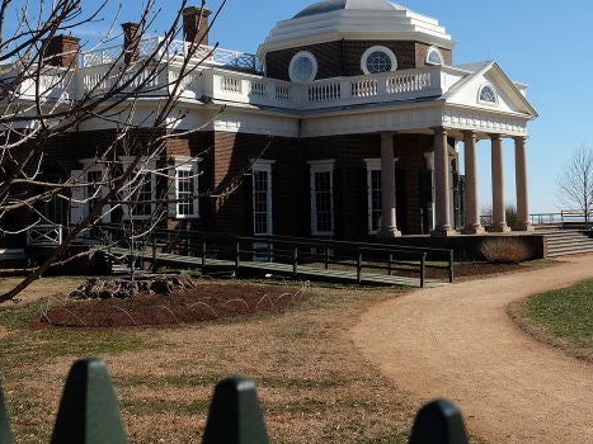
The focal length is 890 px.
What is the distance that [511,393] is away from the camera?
32.1ft

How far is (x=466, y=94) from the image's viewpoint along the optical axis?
3030 centimetres

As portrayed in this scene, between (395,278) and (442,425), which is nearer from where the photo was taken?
(442,425)

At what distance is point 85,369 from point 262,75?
108 ft

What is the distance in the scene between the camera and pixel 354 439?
7676mm

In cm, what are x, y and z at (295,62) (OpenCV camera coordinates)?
(-4, -618, 3415)

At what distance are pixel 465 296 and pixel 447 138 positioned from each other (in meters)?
15.0

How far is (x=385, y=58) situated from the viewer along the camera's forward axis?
33.3 m

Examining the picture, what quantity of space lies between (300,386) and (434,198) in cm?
2123

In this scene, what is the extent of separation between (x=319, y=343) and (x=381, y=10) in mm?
22874

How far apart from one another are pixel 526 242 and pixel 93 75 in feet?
47.7

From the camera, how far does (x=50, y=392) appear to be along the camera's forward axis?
9.77 meters

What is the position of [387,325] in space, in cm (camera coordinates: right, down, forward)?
(154, 172, 1500)

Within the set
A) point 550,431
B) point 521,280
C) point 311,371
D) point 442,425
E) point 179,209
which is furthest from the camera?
point 179,209

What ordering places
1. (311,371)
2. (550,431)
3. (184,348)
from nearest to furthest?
1. (550,431)
2. (311,371)
3. (184,348)

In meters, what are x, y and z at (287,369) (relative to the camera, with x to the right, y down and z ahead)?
(-0.10, 1.79, 10.98)

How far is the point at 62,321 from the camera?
51.8 feet

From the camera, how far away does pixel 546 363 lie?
11.5 m

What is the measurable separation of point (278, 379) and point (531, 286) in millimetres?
11506

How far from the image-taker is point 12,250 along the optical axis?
27.2 metres

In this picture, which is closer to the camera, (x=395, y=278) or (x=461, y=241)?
(x=395, y=278)

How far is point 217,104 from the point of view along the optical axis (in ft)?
93.0
